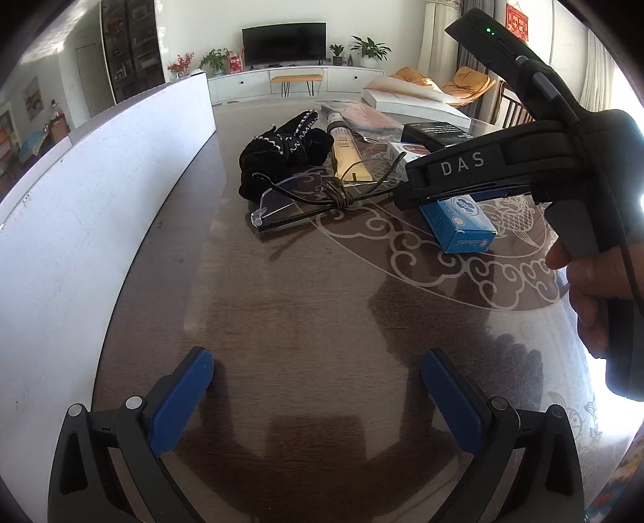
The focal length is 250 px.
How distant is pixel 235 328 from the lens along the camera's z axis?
126 mm

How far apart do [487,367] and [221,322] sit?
152 millimetres

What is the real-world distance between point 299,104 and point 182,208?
0.341 meters

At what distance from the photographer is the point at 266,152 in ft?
0.546

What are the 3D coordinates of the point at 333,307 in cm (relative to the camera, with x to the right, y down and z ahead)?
(1.0, 1.5, 13.3)

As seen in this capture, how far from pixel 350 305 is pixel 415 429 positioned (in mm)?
74

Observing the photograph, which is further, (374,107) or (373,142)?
(374,107)

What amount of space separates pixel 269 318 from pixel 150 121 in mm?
200

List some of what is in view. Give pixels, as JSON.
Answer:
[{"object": "white board", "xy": [81, 225]}]

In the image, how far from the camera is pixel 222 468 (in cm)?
8.2

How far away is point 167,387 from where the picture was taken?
72mm

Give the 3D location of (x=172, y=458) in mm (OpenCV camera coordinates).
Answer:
(-70, 88, 81)

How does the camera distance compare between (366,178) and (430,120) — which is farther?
(430,120)

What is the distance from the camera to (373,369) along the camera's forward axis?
0.369 feet

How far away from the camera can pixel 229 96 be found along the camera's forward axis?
2.098m

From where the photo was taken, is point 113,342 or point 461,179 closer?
point 461,179

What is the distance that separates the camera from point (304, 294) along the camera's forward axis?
0.138 meters

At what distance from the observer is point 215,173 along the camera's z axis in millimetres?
224
